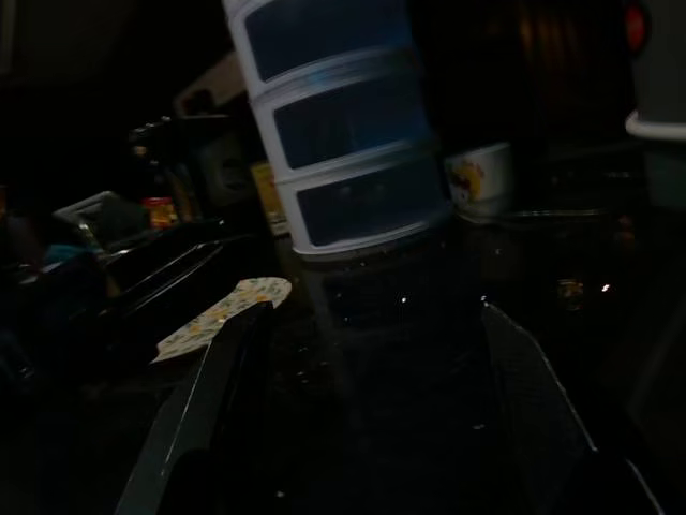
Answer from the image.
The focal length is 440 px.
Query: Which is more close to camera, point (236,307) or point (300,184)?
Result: Closer: point (236,307)
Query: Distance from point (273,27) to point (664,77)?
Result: They're about 37.3 centimetres apart.
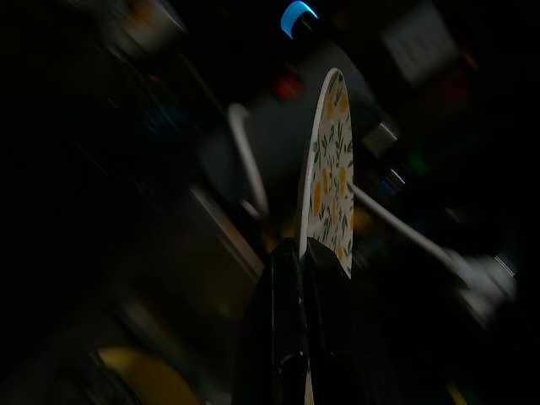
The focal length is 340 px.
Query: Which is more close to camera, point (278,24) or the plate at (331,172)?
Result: Closer: the plate at (331,172)
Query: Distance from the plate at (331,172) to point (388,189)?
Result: They're about 29.2 centimetres apart.
